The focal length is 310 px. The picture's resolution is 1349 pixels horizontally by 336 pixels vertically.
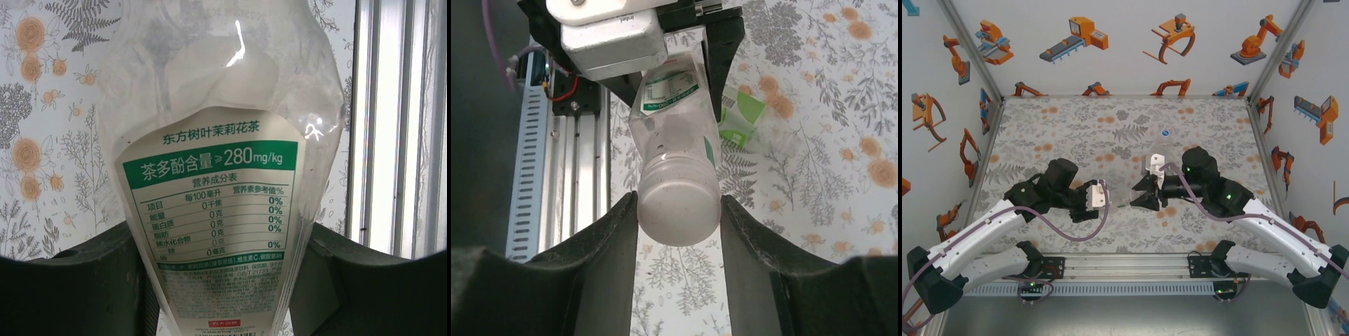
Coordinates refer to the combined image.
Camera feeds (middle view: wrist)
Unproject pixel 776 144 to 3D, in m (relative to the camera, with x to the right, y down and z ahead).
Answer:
(0.147, -0.033, 0.444)

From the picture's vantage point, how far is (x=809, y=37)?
0.515 meters

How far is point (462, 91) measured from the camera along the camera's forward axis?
497 millimetres

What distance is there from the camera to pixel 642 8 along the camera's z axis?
123 mm

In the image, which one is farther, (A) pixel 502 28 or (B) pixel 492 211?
(A) pixel 502 28

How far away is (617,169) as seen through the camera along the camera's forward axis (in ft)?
1.440

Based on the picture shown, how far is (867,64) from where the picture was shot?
491 mm

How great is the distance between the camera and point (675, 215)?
140mm

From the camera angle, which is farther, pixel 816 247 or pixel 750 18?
pixel 750 18

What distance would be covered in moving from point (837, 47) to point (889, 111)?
0.444 ft

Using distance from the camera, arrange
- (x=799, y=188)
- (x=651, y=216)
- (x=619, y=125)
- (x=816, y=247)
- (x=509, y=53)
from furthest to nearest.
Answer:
(x=509, y=53) → (x=619, y=125) → (x=799, y=188) → (x=816, y=247) → (x=651, y=216)

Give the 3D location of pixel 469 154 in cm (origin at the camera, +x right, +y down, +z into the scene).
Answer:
(-29.7, -2.0, 45.6)

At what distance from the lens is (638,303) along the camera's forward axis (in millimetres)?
84

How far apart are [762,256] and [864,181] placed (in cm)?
41.9

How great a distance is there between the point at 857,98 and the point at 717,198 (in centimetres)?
43.9

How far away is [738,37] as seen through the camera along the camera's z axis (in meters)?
0.181

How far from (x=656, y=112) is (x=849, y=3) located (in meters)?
0.543
